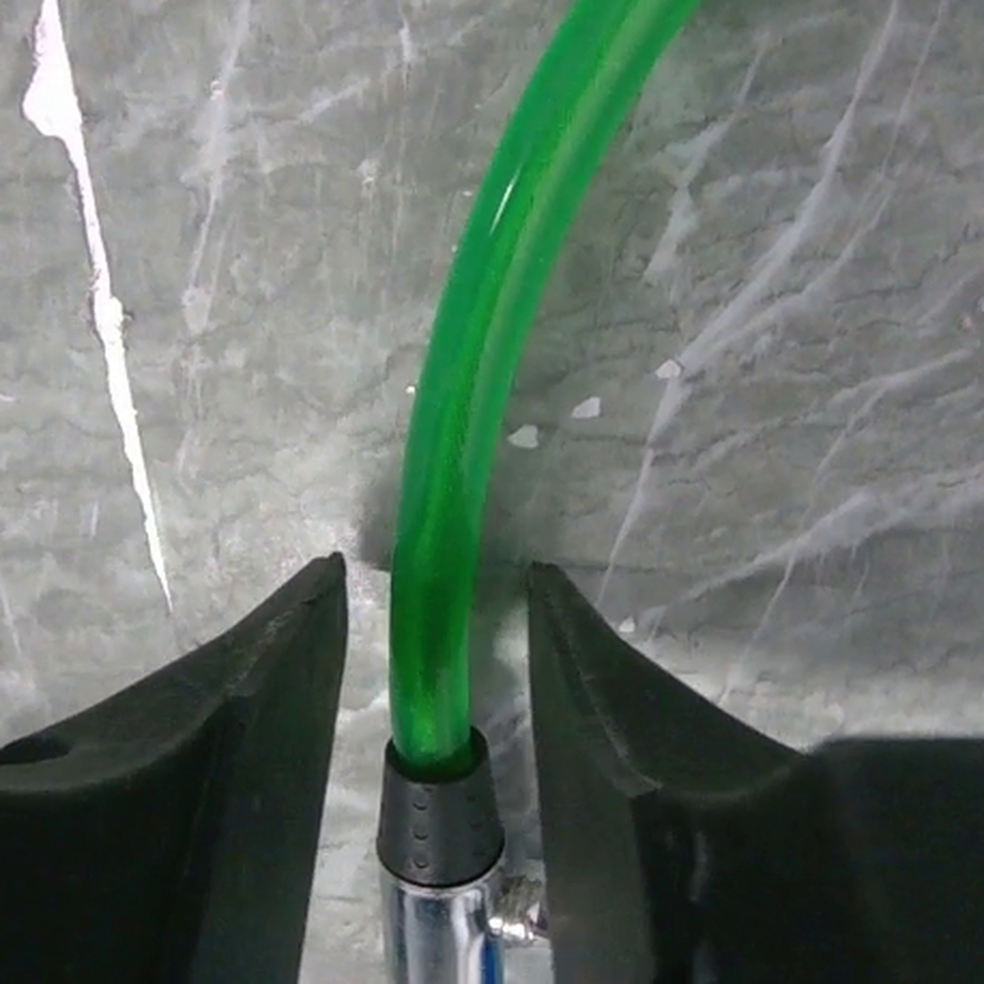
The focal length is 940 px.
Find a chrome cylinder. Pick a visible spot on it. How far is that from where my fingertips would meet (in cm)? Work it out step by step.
Where the fingertips would meet: pixel (433, 581), depth ≈ 14.9 cm
Chrome cylinder: pixel (417, 931), depth ≈ 15.4 cm
Forward = object depth - fingertip depth = 15.4 - 14.9 = 0.5 cm
Right of the fingertips ≈ -0.3 cm
Down from the fingertips ≈ 5.9 cm
Straight-line distance = √(forward² + right² + down²) = √(0.5² + (-0.3)² + 5.9²) = 5.9 cm
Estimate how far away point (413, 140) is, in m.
0.135
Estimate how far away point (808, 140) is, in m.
0.123
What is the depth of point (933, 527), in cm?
13.6
